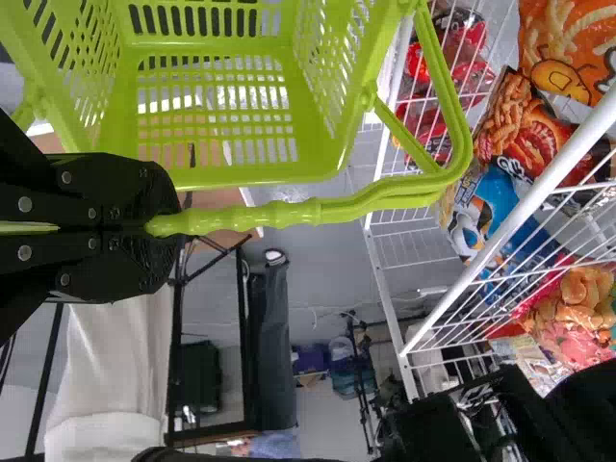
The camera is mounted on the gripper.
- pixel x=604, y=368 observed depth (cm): 23.9
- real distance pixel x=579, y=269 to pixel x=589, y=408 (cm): 21.4
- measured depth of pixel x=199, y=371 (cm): 361.0
